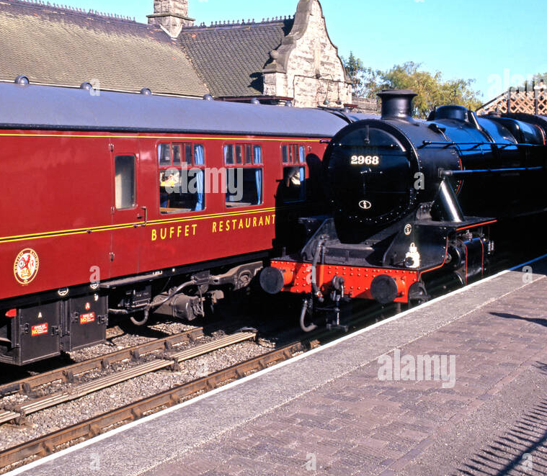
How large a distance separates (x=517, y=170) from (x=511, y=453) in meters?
8.88

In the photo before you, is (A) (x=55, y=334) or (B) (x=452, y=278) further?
(B) (x=452, y=278)

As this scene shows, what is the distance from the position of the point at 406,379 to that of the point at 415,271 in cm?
233

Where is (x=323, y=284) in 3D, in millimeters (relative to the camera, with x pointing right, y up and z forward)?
(727, -680, 11560)

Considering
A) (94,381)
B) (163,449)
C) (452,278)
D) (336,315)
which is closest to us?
(163,449)

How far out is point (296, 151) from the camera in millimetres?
14305

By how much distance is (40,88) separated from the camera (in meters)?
9.52

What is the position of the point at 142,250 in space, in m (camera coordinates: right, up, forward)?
(-1.84, -0.17, 10.72)

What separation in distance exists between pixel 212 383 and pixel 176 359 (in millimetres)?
1122

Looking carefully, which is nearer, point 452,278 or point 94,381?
point 94,381

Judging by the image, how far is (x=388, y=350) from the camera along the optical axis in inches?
385

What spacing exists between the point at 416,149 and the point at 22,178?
221 inches

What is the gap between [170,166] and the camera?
11.1 metres

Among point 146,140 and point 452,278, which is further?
point 452,278

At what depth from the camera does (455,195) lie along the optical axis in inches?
469

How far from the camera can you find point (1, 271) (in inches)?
335

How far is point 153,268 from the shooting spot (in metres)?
11.0

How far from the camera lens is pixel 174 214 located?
1122 centimetres

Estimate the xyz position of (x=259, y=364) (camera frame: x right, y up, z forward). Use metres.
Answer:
(-0.20, -1.72, 10.53)

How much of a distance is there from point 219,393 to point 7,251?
2.89m

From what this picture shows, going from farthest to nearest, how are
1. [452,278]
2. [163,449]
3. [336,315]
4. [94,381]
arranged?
[452,278] → [336,315] → [94,381] → [163,449]

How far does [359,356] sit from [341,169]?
342 centimetres

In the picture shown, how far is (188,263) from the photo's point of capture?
11.8 metres
